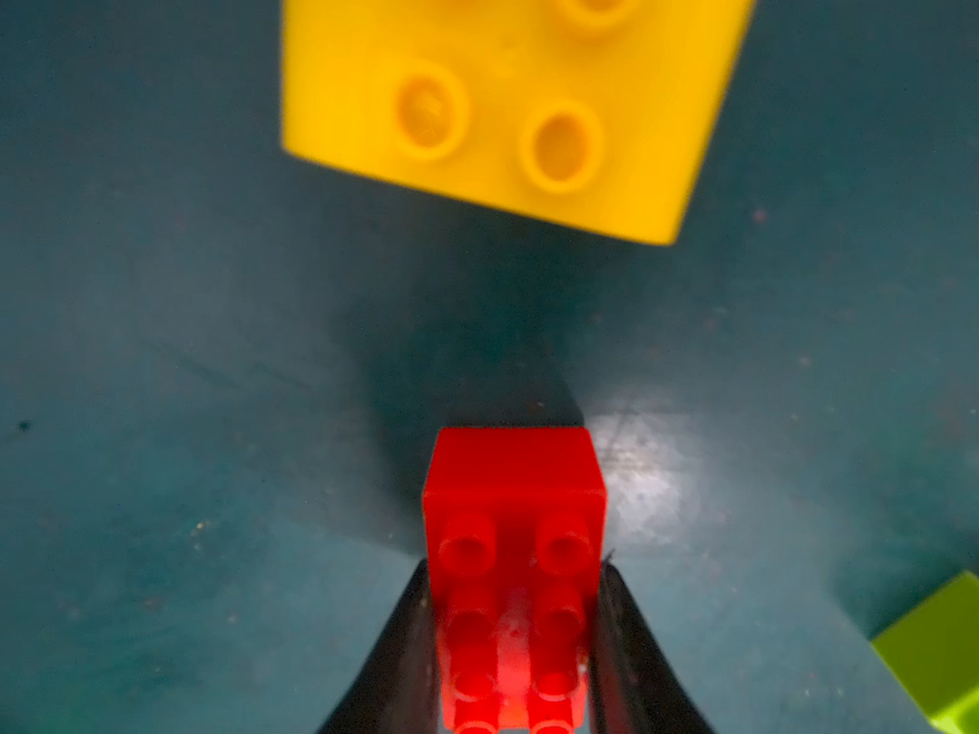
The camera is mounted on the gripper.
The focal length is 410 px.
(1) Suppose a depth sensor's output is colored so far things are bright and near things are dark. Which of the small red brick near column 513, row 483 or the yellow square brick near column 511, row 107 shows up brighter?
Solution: the small red brick
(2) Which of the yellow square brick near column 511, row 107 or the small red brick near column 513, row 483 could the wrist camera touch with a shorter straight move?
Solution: the yellow square brick
